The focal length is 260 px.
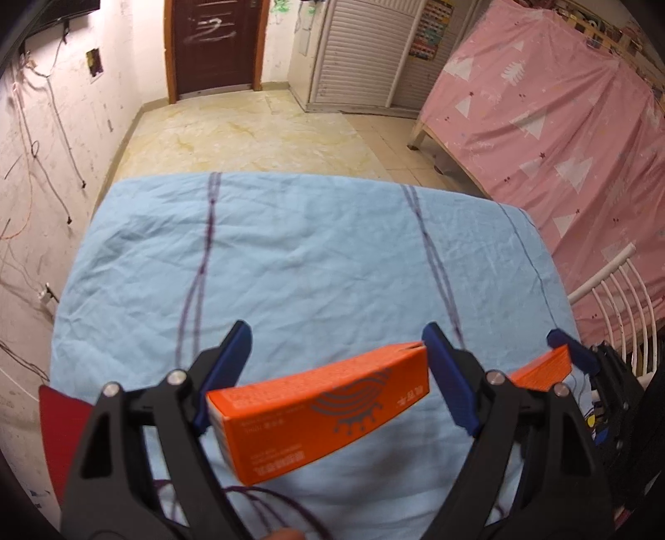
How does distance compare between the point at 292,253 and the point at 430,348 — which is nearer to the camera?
the point at 430,348

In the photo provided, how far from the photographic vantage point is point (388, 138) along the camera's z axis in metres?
1.826

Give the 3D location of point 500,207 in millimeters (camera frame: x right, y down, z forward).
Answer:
(237, -78, 310)

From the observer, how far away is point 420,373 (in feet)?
0.327

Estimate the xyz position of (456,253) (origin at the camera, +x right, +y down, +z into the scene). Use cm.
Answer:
(12.1, -0.9, 24.1)

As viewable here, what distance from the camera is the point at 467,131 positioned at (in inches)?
51.17

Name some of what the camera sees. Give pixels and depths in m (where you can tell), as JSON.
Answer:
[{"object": "light blue cloth", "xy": [312, 257], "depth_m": 0.202}, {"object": "pink curtain", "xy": [560, 124]}, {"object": "white metal rack", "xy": [615, 299]}, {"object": "orange box", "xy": [320, 402], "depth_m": 0.068}]

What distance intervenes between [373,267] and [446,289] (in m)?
0.071

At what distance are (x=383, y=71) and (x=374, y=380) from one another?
2.306m

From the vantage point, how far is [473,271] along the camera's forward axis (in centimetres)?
23.4

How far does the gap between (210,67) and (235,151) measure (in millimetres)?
1192

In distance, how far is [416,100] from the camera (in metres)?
2.075

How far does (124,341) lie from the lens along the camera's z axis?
5.09 inches

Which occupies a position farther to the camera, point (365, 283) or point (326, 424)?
point (365, 283)

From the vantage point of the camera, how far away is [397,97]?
1.991 metres

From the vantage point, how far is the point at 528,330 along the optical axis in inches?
8.23

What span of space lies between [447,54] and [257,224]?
8.619 ft

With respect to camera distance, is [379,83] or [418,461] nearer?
[418,461]
